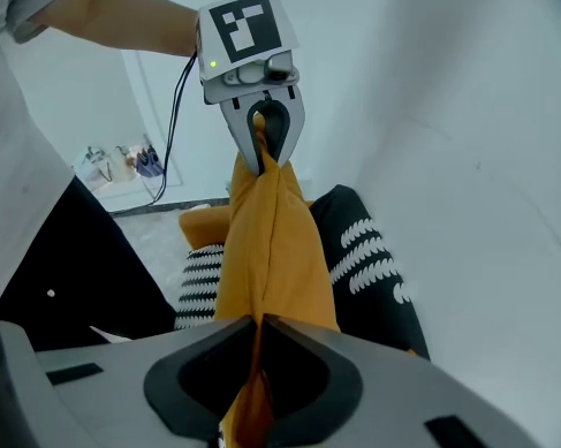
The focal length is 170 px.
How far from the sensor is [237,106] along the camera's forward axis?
0.154 metres

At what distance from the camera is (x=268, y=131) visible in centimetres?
21.2

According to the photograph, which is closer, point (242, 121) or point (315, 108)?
point (242, 121)

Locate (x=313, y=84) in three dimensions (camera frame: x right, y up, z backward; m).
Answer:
(0.200, 0.761, -0.810)

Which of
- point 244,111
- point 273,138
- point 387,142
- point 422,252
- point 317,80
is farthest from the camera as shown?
point 317,80

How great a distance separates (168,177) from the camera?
47.57 inches

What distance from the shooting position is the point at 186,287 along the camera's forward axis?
0.625m

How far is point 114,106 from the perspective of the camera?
0.808 metres

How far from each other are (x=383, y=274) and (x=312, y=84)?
3.235ft

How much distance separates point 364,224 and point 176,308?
2.389 feet

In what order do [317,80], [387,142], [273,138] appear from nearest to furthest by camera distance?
1. [273,138]
2. [387,142]
3. [317,80]

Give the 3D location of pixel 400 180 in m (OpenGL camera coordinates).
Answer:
(0.289, 0.104, -0.377)

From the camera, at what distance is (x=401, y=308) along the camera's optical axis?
0.322 metres

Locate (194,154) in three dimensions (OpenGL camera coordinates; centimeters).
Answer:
(-62.0, 51.0, -112.6)

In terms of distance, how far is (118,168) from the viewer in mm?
1071

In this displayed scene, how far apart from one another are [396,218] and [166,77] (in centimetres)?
138.8

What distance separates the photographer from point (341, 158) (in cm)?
67.5

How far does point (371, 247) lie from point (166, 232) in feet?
4.777

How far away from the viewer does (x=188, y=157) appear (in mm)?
1129

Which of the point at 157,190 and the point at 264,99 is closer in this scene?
the point at 264,99

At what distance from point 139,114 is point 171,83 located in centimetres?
35.5

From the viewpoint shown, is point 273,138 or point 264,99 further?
point 273,138

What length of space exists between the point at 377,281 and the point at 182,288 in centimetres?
68.6
